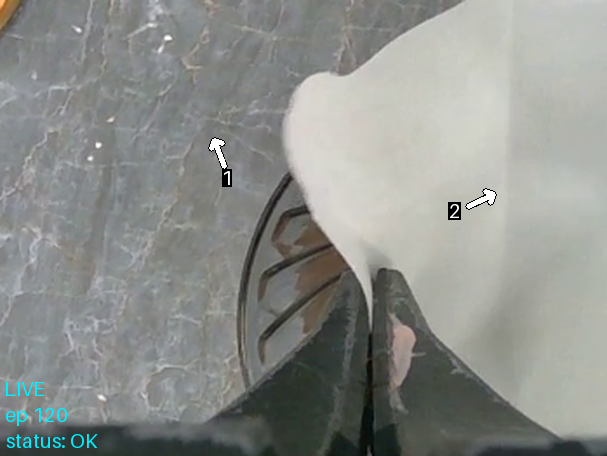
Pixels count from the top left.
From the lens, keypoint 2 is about six inches away.
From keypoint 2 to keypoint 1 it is nine inches.
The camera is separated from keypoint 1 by fourteen inches.
